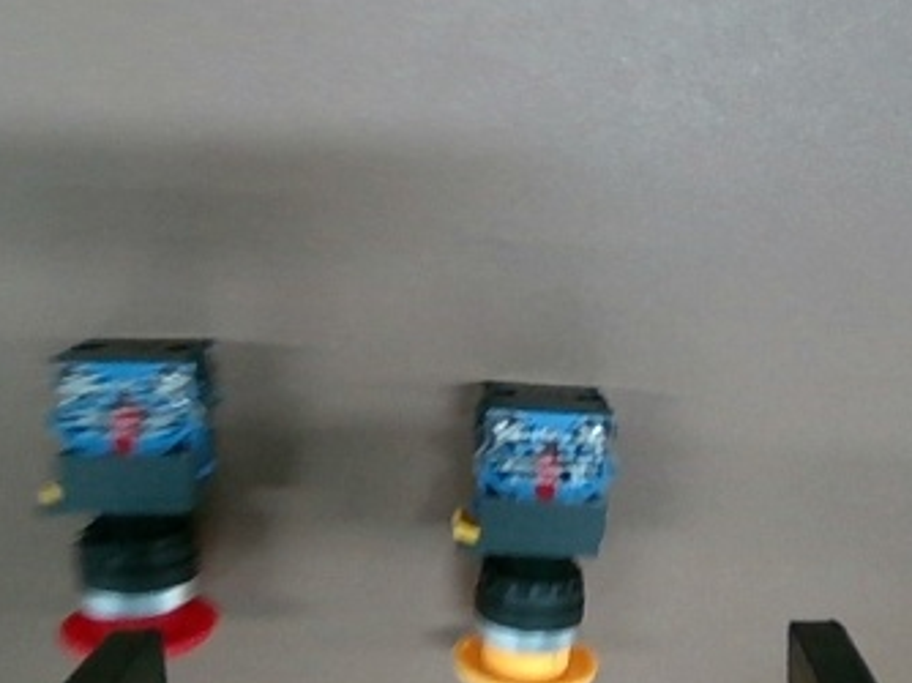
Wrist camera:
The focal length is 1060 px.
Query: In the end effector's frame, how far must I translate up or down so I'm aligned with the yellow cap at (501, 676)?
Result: Move 6.4 centimeters down.
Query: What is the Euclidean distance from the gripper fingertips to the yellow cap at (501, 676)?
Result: Close to 12.7 centimeters.
